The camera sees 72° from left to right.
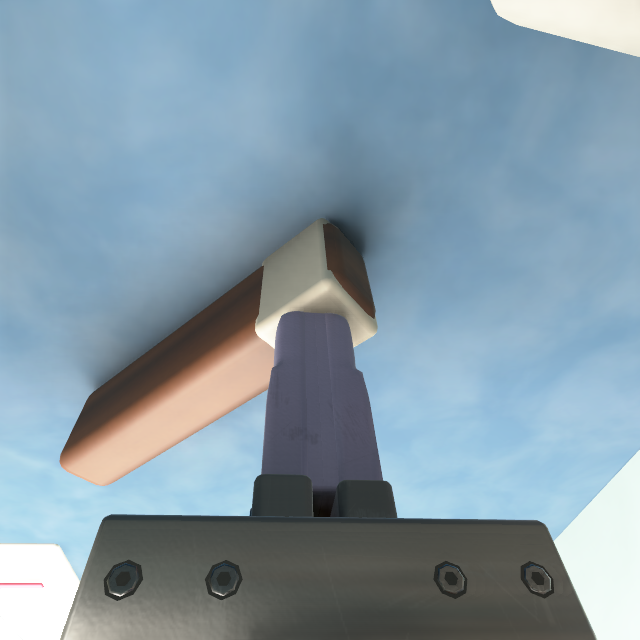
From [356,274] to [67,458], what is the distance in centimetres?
13.2

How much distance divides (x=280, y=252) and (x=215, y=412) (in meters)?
0.060

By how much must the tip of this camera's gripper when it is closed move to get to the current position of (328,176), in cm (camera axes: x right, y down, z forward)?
(0.5, -5.1, 1.3)

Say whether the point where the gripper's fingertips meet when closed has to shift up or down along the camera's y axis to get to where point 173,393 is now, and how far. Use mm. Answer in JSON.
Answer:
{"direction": "down", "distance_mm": 20}

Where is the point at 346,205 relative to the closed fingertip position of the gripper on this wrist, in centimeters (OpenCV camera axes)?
(1.2, -4.3, 2.0)

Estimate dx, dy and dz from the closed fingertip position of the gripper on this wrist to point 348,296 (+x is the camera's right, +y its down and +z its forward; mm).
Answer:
(11, -11, -6)

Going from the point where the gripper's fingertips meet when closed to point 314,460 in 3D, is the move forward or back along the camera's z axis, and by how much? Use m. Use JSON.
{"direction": "back", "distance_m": 0.043}

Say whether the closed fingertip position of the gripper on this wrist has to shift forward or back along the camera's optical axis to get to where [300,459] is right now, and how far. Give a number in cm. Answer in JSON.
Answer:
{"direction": "back", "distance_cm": 4.5}

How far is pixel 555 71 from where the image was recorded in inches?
5.00

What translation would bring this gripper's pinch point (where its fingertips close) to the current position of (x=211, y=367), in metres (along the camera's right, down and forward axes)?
(-0.032, 0.011, 0.009)

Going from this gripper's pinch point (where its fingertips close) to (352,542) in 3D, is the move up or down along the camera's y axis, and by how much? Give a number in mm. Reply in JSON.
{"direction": "down", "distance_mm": 29}

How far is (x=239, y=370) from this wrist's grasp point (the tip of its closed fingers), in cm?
2.8

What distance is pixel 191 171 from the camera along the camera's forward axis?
0.461 feet

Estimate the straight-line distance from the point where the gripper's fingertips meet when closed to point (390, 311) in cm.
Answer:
5.9

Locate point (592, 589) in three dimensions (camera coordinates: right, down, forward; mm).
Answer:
(758, 749, 1220)

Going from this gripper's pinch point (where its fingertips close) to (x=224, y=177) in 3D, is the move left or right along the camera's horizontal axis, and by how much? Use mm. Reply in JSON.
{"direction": "left", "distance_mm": 28}

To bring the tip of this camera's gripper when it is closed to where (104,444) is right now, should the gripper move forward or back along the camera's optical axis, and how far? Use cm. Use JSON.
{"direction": "forward", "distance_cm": 3.1}

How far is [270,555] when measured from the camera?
0.203ft

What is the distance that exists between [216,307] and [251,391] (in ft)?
0.115

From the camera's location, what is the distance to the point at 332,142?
5.38 inches
